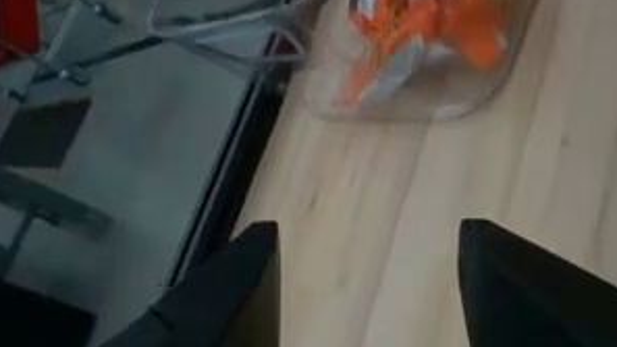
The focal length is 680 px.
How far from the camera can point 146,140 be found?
9.087 feet

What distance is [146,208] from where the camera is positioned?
248.5cm

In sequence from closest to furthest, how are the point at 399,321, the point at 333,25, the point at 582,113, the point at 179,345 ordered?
the point at 179,345 → the point at 582,113 → the point at 399,321 → the point at 333,25

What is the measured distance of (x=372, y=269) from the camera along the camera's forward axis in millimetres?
307

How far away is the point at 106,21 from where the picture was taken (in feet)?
12.787

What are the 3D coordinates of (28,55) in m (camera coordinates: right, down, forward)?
(-1.465, -0.619, 3.453)

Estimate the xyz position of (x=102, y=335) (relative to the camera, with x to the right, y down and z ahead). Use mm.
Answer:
(-693, 543, 2285)

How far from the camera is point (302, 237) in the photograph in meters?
0.354

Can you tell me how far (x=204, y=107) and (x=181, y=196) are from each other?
1.260 ft

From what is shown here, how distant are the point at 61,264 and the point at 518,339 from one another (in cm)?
295.5

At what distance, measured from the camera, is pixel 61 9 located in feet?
12.694

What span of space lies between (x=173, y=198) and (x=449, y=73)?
2118 mm

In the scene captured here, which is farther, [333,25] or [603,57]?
[333,25]

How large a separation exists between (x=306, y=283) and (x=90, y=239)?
2.559 m

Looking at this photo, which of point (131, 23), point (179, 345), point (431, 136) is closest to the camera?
point (179, 345)

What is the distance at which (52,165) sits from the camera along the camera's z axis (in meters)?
3.491

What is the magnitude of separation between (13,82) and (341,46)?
4.284 metres

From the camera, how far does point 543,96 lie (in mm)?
277

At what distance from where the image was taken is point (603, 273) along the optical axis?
22.7 centimetres

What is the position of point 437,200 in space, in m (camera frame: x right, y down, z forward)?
(0.056, 0.011, 0.296)

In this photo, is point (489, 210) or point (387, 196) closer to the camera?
point (489, 210)

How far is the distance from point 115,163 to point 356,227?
107.16 inches

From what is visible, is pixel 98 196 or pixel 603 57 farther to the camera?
pixel 98 196
